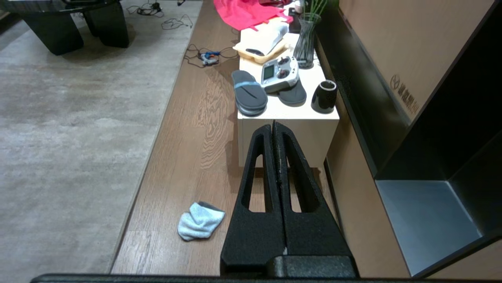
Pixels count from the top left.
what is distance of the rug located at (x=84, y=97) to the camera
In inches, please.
around 63.2 inches
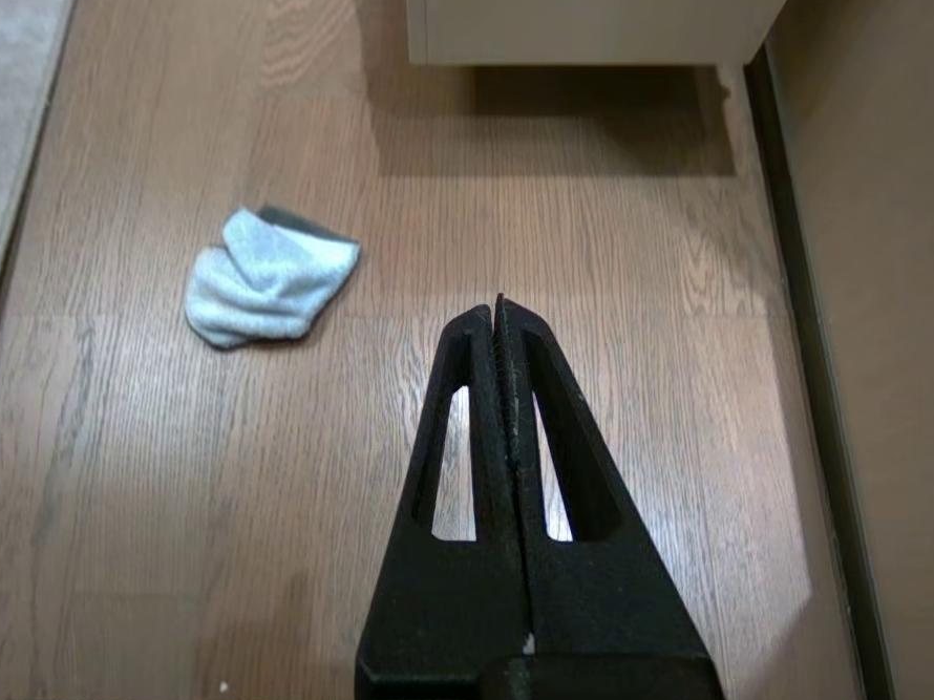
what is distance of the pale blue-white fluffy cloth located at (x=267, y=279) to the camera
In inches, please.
around 28.4 inches
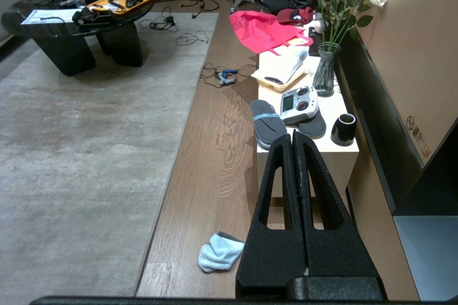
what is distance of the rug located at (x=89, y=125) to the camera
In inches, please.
around 66.1 inches
